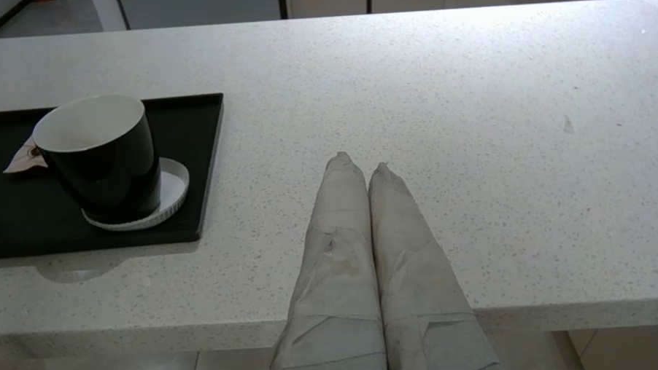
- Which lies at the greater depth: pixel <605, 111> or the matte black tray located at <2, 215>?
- Pixel <605, 111>.
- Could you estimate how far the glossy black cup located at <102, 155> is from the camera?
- 14.7 inches.
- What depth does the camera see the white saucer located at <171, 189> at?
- 18.2 inches.
